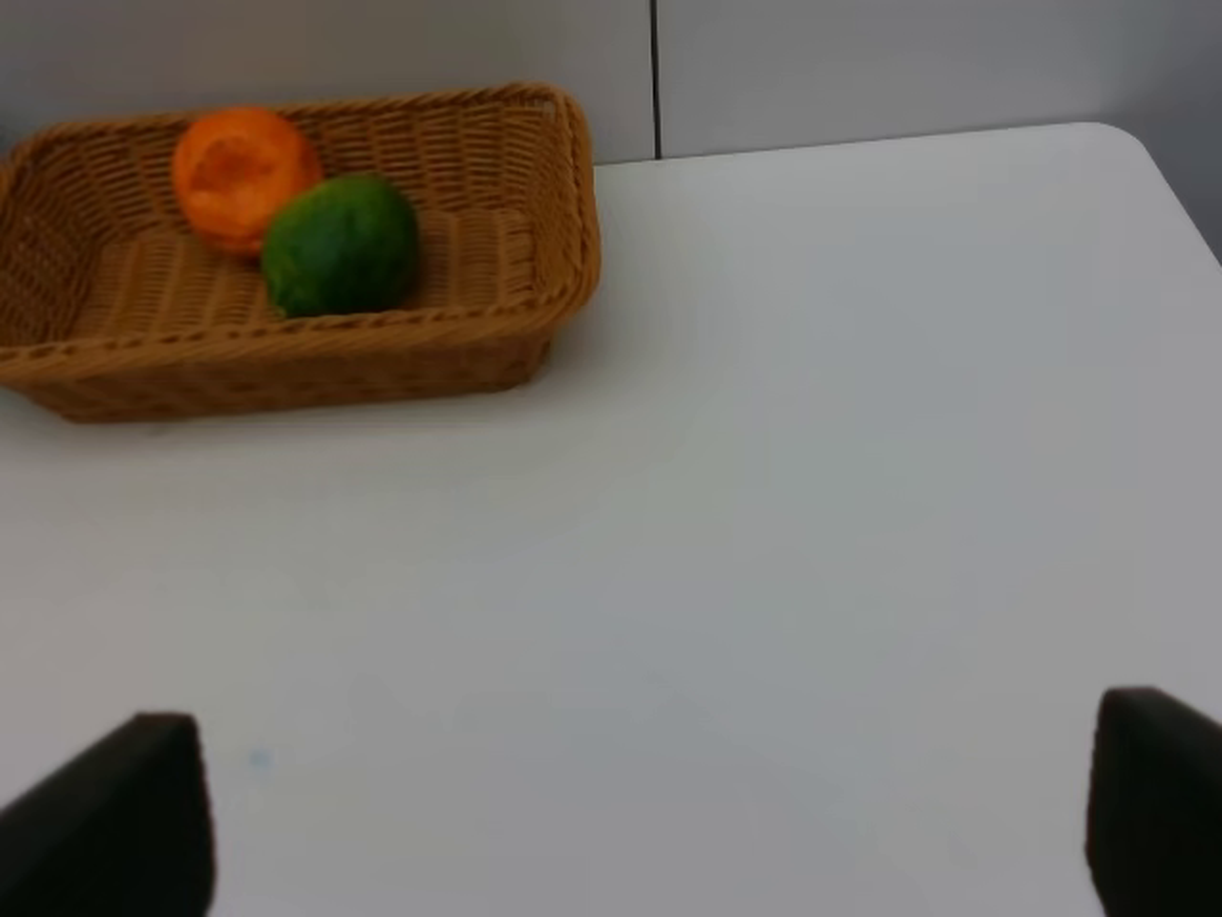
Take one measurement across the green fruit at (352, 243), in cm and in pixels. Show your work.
Physical span: about 7.3 cm
Edge pixels: (263, 252), (419, 238)
Span in the image = sqrt((419 - 263)^2 + (252 - 238)^2) = 157 px
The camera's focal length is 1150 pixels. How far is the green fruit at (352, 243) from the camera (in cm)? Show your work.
Depth = focal length * physical span / span in the image = 1150 * 7.3 / 157 = 53.5 cm
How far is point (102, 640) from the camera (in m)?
0.47
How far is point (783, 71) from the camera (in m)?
0.65
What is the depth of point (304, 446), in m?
0.54
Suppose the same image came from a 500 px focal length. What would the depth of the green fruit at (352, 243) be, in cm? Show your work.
Depth = focal length * physical span / span in the image = 500 * 7.3 / 157 = 23.2 cm
